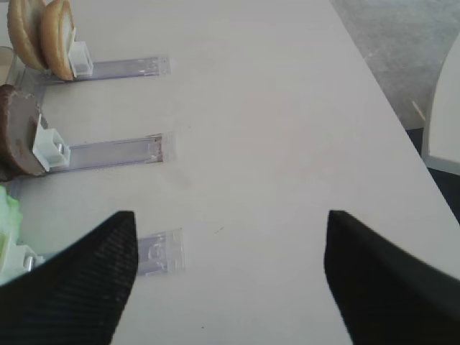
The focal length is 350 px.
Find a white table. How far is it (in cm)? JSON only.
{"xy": [274, 108], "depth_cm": 38.3}
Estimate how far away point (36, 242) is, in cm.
27.8
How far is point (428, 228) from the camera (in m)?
0.31
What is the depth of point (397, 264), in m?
0.08
